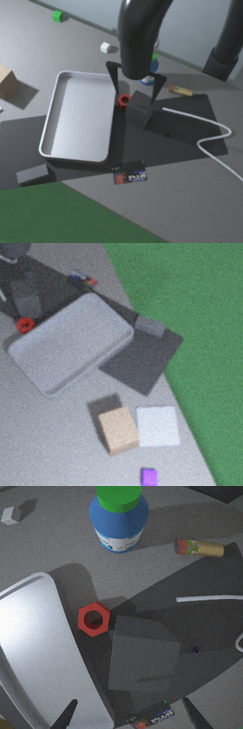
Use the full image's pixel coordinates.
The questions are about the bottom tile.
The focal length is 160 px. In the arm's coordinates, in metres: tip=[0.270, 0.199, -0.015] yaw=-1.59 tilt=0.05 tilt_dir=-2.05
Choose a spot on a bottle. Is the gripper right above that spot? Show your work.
Bottle: at (119, 512)
Where the gripper would land: (128, 683)
Error right in the picture ≈ -0.004 m
Error up in the picture ≈ 0.141 m
Picture right, in the arm's axes = (cos(yaw), sin(yaw)) = (cos(-1.59), sin(-1.59)) = (-0.019, -1.000)
Picture up, in the arm's axes = (-sin(yaw), cos(yaw)) = (1.000, -0.019)
Move = error right * picture right + error up * picture up = -0.004 * (-0.019, -1.000) + 0.141 * (1.000, -0.019) = (0.141, 0.001) m
Goal = tip + move = (0.270, 0.199) + (0.141, 0.001) = (0.411, 0.200) m
Distance to move = sqrt(0.141^2 + 0.001^2) = 0.141 m
Lined up (within 0.02 m)? 0.141 >= 0.02, so no
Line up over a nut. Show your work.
Nut: at (90, 626)
Where the gripper would land: (128, 683)
Error right in the picture ≈ -0.045 m
Error up in the picture ≈ 0.036 m
Picture right, in the arm's axes = (cos(yaw), sin(yaw)) = (cos(-1.59), sin(-1.59)) = (-0.019, -1.000)
Picture up, in the arm's axes = (-sin(yaw), cos(yaw)) = (1.000, -0.019)
Move = error right * picture right + error up * picture up = -0.045 * (-0.019, -1.000) + 0.036 * (1.000, -0.019) = (0.037, 0.044) m
Goal = tip + move = (0.270, 0.199) + (0.037, 0.044) = (0.307, 0.243) m
Distance to move = sqrt(0.037^2 + 0.044^2) = 0.057 m
Lined up to begin with (within 0.02 m)? 0.057 >= 0.02, so no
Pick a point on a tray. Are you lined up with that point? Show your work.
Tray: at (42, 656)
Where the gripper would land: (128, 683)
Error right in the picture ≈ -0.130 m
Error up in the picture ≈ -0.011 m, after correcting for the viewing angle (in raw pixels, the point is above the landing spot)
Picture right, in the arm's axes = (cos(yaw), sin(yaw)) = (cos(-1.59), sin(-1.59)) = (-0.019, -1.000)
Picture up, in the arm's axes = (-sin(yaw), cos(yaw)) = (1.000, -0.019)
Move = error right * picture right + error up * picture up = -0.130 * (-0.019, -1.000) + (-0.011) * (1.000, -0.019) = (-0.009, 0.130) m
Goal = tip + move = (0.270, 0.199) + (-0.009, 0.130) = (0.261, 0.329) m
Distance to move = sqrt((-0.009)^2 + 0.130^2) = 0.130 m
Lined up (within 0.02 m)? 0.130 >= 0.02, so no
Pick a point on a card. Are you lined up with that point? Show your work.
Card: at (150, 715)
Where the gripper would land: (128, 683)
Error right in the picture ≈ 0.044 m
Error up in the picture ≈ -0.144 m
Picture right, in the arm's axes = (cos(yaw), sin(yaw)) = (cos(-1.59), sin(-1.59)) = (-0.019, -1.000)
Picture up, in the arm's axes = (-sin(yaw), cos(yaw)) = (1.000, -0.019)
Move = error right * picture right + error up * picture up = 0.044 * (-0.019, -1.000) + (-0.144) * (1.000, -0.019) = (-0.145, -0.041) m
Goal = tip + move = (0.270, 0.199) + (-0.145, -0.041) = (0.125, 0.158) m
Distance to move = sqrt((-0.145)^2 + (-0.041)^2) = 0.151 m
Lined up (within 0.02 m)? 0.151 >= 0.02, so no
